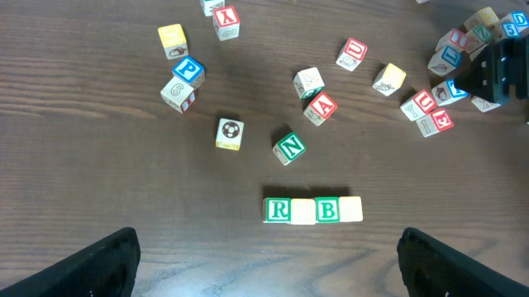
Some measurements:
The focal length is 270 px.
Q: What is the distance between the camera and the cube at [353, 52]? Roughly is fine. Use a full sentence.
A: The estimated depth of the cube at [353, 52] from the camera is 39 cm.
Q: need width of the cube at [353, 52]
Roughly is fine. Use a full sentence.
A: A gripper closing on the cube at [353, 52] needs an opening of about 3 cm.
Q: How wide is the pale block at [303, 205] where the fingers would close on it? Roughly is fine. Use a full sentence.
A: Measured across, the pale block at [303, 205] comes to 3 cm.
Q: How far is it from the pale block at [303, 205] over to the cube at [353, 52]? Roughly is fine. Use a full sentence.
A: Going straight from the pale block at [303, 205] to the cube at [353, 52] covers 23 cm.
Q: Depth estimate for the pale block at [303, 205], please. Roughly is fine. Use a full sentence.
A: In this image, the depth of the pale block at [303, 205] is roughly 32 cm.
